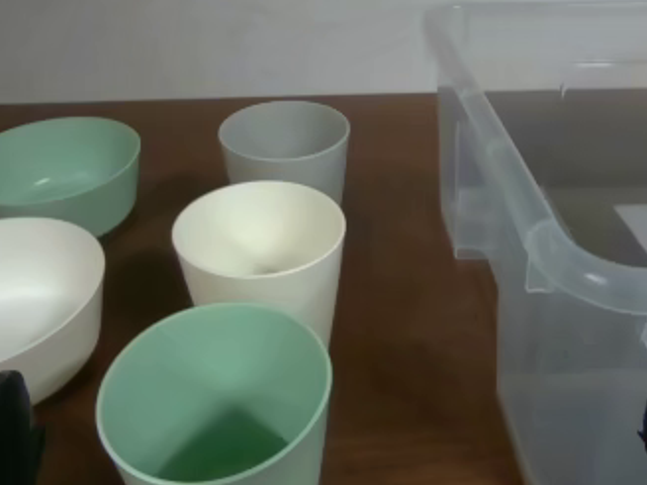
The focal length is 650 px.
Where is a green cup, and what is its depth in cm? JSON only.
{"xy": [214, 412], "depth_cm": 26.5}
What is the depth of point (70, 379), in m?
0.313
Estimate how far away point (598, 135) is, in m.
0.440
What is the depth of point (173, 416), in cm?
24.9
